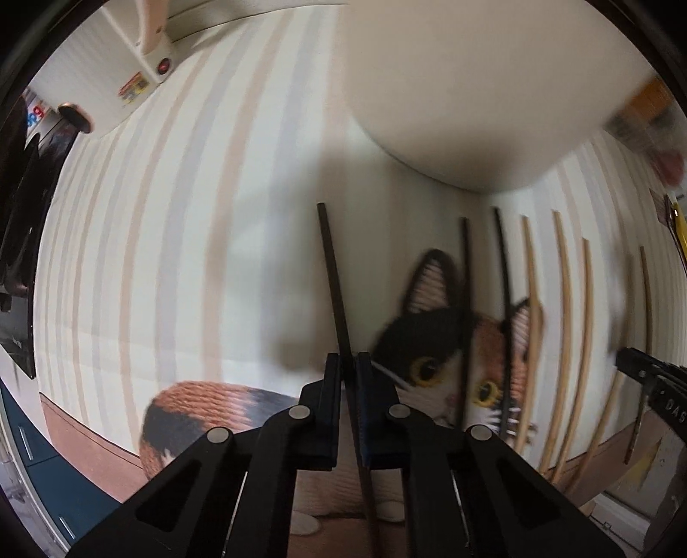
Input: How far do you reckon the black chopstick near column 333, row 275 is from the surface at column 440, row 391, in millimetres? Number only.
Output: 80
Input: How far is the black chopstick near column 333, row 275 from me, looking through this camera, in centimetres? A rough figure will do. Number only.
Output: 13
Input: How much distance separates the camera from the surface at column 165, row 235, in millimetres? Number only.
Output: 131
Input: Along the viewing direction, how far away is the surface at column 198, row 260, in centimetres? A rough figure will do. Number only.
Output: 13
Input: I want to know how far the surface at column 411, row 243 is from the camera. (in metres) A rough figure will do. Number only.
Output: 0.13
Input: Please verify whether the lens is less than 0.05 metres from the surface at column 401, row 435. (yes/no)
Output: No.
